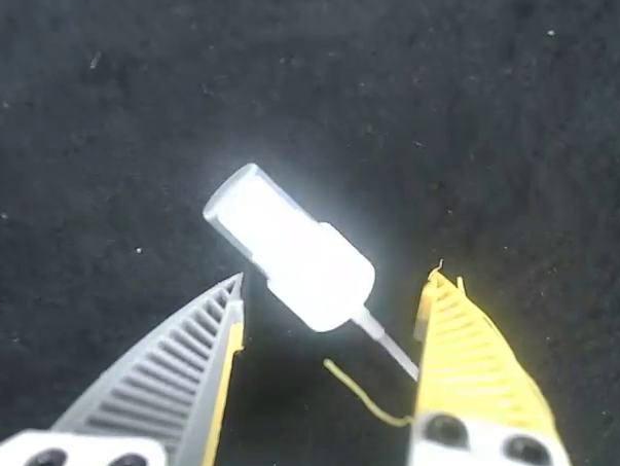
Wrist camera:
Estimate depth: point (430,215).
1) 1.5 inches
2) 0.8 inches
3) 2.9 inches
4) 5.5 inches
4
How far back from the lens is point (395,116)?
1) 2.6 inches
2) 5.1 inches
2
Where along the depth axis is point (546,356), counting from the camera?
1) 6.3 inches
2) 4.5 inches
1
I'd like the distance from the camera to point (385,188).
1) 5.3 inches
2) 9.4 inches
1
